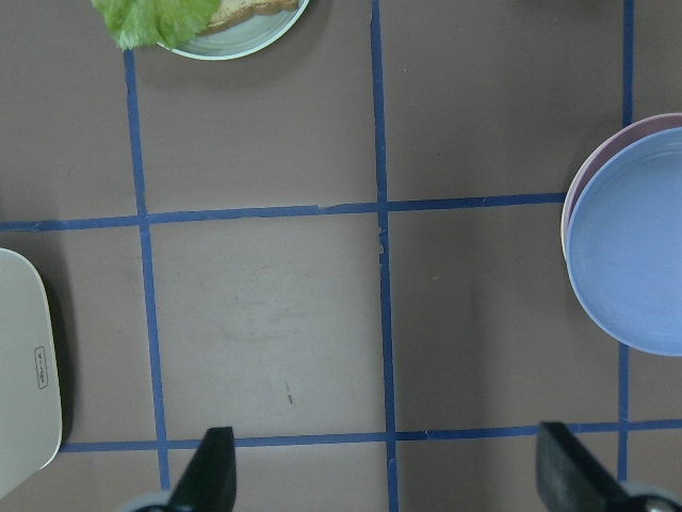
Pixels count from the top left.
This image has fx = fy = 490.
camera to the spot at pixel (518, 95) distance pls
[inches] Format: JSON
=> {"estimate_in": 18.8}
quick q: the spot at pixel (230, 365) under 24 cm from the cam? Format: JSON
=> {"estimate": false}
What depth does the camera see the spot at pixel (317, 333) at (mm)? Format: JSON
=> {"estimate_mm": 505}
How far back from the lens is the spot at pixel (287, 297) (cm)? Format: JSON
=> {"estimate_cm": 50.1}
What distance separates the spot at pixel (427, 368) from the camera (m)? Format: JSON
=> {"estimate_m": 0.507}
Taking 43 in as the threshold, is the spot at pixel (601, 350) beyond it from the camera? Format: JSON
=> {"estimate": false}
